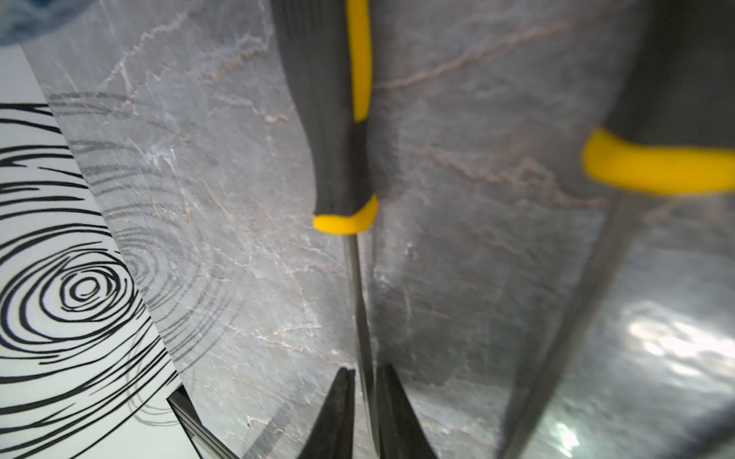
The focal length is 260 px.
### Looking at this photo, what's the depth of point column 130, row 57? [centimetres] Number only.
9.3

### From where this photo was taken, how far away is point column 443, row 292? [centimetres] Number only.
6.9

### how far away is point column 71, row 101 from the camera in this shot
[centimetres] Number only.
13.1

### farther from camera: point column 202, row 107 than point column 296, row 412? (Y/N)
N

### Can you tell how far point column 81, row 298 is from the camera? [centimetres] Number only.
23.5

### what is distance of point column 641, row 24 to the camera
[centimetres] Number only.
3.6

